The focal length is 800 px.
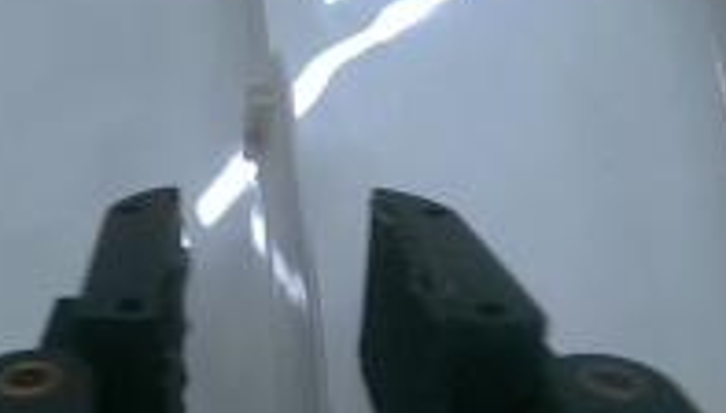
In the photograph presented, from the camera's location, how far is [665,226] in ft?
0.463

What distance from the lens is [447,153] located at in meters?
0.138

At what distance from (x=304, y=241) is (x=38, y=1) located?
0.204 feet

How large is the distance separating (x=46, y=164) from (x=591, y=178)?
0.090m

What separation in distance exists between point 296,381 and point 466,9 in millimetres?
71

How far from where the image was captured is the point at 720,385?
13.5 cm

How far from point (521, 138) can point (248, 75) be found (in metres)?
0.047

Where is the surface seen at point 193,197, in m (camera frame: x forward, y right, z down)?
(0.129, -0.028, -0.002)

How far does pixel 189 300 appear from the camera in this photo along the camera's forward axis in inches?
4.87

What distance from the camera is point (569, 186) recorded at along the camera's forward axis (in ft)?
0.460

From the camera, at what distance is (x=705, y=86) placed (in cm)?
15.0

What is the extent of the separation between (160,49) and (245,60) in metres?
0.015

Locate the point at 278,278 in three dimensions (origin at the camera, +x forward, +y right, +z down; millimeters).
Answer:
(126, -14, 11)

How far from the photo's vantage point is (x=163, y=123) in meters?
0.132

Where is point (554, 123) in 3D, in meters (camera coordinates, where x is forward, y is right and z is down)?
(0.143, 0.031, -0.014)

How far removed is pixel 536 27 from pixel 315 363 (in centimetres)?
7.0

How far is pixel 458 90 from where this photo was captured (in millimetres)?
142

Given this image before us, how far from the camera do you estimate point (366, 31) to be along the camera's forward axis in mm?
142
